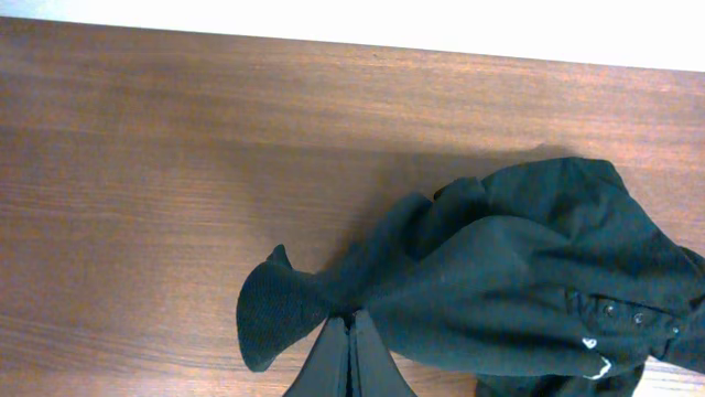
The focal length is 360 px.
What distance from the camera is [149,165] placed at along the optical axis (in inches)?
17.11

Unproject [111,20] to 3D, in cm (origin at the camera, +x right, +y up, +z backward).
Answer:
(-31.1, 23.0, -45.6)

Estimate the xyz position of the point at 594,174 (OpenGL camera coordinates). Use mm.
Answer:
(291, 30, -428)

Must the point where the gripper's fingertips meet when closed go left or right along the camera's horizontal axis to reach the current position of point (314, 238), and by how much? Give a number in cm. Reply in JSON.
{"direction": "left", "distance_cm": 4.6}

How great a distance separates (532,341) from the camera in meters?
0.376

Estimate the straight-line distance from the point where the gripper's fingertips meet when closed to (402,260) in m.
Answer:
0.312

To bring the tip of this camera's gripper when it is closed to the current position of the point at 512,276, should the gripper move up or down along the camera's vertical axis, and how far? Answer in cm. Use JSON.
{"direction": "down", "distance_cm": 5.0}

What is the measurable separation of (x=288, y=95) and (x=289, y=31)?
8.4 cm

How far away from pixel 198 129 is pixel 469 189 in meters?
0.339

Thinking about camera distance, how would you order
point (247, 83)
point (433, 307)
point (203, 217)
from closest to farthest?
point (433, 307), point (203, 217), point (247, 83)

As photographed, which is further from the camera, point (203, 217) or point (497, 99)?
point (497, 99)

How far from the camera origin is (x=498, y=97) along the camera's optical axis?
48.1 centimetres

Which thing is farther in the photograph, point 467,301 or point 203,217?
point 203,217

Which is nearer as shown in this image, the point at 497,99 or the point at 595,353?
the point at 595,353

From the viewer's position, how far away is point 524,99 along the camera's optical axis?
0.482 m

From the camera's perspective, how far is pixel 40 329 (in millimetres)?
394

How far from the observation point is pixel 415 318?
0.371 meters

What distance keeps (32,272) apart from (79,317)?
0.076 metres

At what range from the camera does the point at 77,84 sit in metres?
0.447

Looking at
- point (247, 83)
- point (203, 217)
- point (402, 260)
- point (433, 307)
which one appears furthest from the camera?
point (247, 83)

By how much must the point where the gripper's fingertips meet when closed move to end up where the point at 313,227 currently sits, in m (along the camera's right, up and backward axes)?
(-0.047, -0.001, -0.339)

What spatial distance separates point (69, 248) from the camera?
41.1cm

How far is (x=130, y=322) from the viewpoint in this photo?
40.1 centimetres

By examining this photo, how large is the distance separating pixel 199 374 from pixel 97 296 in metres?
0.148

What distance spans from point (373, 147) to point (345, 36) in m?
0.153

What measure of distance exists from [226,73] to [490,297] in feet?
1.377

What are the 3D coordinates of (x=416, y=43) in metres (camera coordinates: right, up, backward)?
(0.085, 0.208, -0.477)
